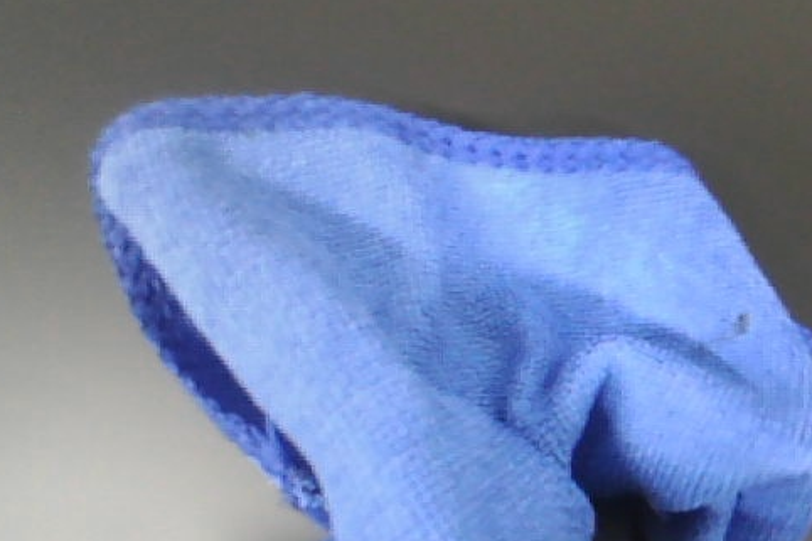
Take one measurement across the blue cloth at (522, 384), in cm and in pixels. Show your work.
Physical size ≈ 8.4 cm
Opposite edges: (264, 467), (779, 303)
Size in the image = sqrt((779 - 264)^2 + (467 - 303)^2) = 540 px
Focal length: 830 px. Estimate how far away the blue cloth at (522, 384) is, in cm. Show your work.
Distance from the camera = focal length * physical size / size in the image = 830 * 8.4 / 540 = 12.9 cm
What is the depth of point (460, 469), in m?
0.096
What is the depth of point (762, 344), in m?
0.130
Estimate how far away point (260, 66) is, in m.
0.157
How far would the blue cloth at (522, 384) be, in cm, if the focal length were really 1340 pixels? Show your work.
Distance from the camera = focal length * physical size / size in the image = 1340 * 8.4 / 540 = 20.8 cm
